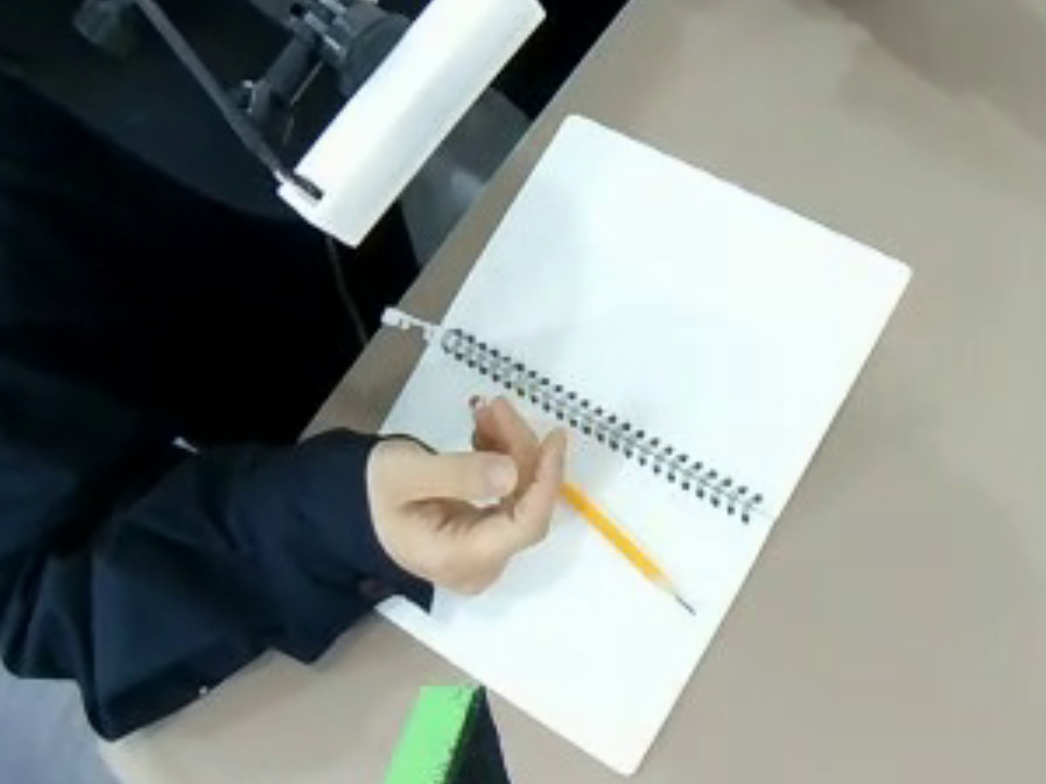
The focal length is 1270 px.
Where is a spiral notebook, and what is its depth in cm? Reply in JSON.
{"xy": [662, 313], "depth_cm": 63.2}
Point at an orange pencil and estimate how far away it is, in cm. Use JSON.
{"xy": [575, 498], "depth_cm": 60.0}
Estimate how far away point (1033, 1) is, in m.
0.69
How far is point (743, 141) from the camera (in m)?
0.67
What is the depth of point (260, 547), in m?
0.54
